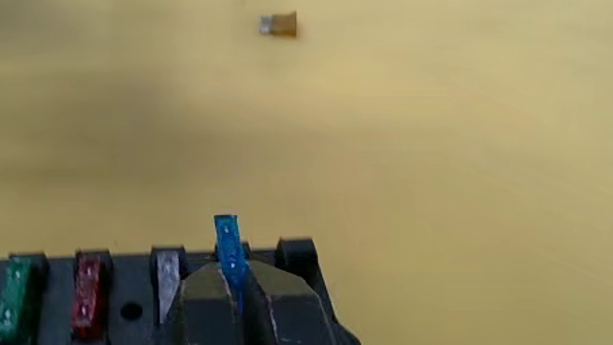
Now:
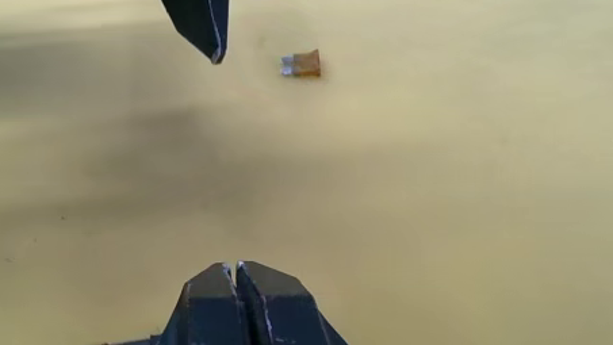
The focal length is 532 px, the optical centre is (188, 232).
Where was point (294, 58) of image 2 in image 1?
[272, 18]
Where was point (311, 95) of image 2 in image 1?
[286, 53]
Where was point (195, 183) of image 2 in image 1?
[165, 123]
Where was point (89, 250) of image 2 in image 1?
[54, 177]
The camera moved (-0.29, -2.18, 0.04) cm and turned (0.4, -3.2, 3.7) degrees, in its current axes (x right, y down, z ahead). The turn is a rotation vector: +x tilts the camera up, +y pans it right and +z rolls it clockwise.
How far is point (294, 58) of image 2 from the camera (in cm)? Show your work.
Match in image 1: (272, 18)
Lens distortion: small
Without the rotation = (272, 18) rotated by (-0.4, 3.2, -3.7) degrees = (288, 14)
Disparity in y = 14 − 58 = -44 px
Pixels from centre = 14 − 232 = -218 px
Depth = (focal length × move down − pixels from centre × move ahead) / disparity = (532 × (-2.18) − (-218) × 0.04) / (-44) = (-1159.76 − (-8.72)) / (-44) = -1151.04 / (-44) = 26.2 cm
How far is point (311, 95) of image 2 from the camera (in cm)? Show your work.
Match in image 1: (286, 53)
Lens distortion: small
Without the rotation = (286, 53) rotated by (-0.4, 3.2, -3.7) degrees = (305, 48)
Disparity in y = 48 − 95 = -47 px
Pixels from centre = 48 − 232 = -184 px
Depth = (focal length × move down − pixels from centre × move ahead) / disparity = (532 × (-2.18) − (-184) × 0.04) / (-47) = (-1159.76 − (-7.36)) / (-47) = -1152.4 / (-47) = 24.5 cm
